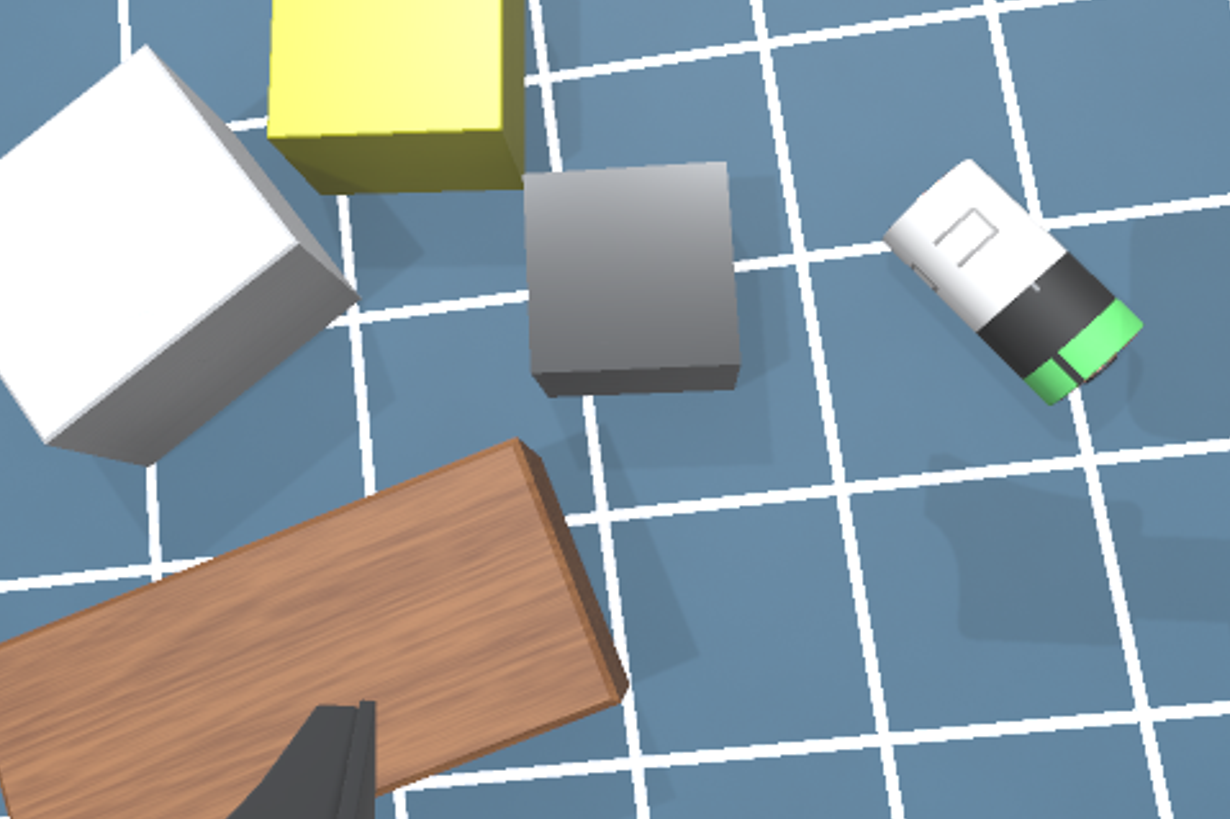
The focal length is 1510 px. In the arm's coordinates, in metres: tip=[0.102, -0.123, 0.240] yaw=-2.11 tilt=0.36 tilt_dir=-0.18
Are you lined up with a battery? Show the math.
Battery: at (1013, 283)
Going straight down, the gripper lands at: (777, 648)
Gap right in the image ≈ 0.049 m
Gap up in the image ≈ 0.076 m
Image right, in the arm's axes = (cos(yaw), sin(yaw)) = (cos(-2.11), sin(-2.11)) = (-0.513, -0.858)
Image up, in the arm's axes = (-sin(yaw), cos(yaw)) = (0.858, -0.513)
Move = gap right × image right + gap up × image up = 0.049 × (-0.513, -0.858) + 0.076 × (0.858, -0.513) = (0.040, -0.081) m
Target = tip + move = (0.102, -0.123) + (0.040, -0.081) = (0.142, -0.204) m
Length of the move = √(0.040² + (-0.081)²) = 0.090 m
Lined up (within 0.02 m)? 0.090 ≥ 0.02, so no
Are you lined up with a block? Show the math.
Block: at (630, 281)
Going straight down, the gripper lands at: (777, 648)
Gap right in the image ≈ -0.030 m
Gap up in the image ≈ 0.074 m
Image right, in the arm's axes = (cos(yaw), sin(yaw)) = (cos(-2.11), sin(-2.11)) = (-0.513, -0.858)
Image up, in the arm's axes = (-sin(yaw), cos(yaw)) = (0.858, -0.513)
Move = gap right × image right + gap up × image up = -0.030 × (-0.513, -0.858) + 0.074 × (0.858, -0.513) = (0.079, -0.012) m
Target = tip + move = (0.102, -0.123) + (0.079, -0.012) = (0.181, -0.135) m
Length of the move = √(0.079² + (-0.012)²) = 0.080 m
Lined up (within 0.02 m)? 0.080 ≥ 0.02, so no
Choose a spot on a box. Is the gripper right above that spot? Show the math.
Box: at (129, 268)
Going straight down, the gripper lands at: (777, 648)
Gap right in the image ≈ -0.131 m
Gap up in the image ≈ 0.074 m
Image right, in the arm's axes = (cos(yaw), sin(yaw)) = (cos(-2.11), sin(-2.11)) = (-0.513, -0.858)
Image up, in the arm's axes = (-sin(yaw), cos(yaw)) = (0.858, -0.513)
Move = gap right × image right + gap up × image up = -0.131 × (-0.513, -0.858) + 0.074 × (0.858, -0.513) = (0.131, 0.074) m
Target = tip + move = (0.102, -0.123) + (0.131, 0.074) = (0.233, -0.049) m
Length of the move = √(0.131² + 0.074²) = 0.150 m
Lined up (within 0.02 m)? 0.150 ≥ 0.02, so no
